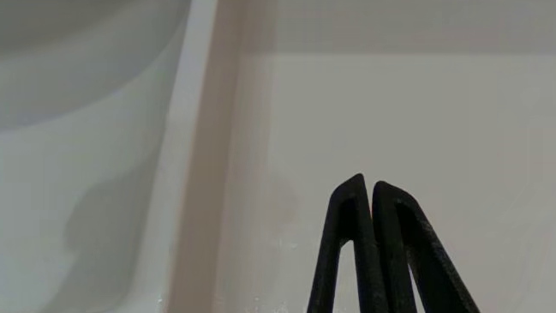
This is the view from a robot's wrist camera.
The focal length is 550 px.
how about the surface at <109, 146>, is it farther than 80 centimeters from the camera No.
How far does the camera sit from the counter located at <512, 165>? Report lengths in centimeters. ~29.7 centimeters.
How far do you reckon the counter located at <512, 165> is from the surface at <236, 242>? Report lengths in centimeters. ~15.7 centimeters.
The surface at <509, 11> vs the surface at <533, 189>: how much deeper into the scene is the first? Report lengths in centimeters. ~9.9 centimeters.
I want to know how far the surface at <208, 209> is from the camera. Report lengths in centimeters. ~27.2 centimeters.
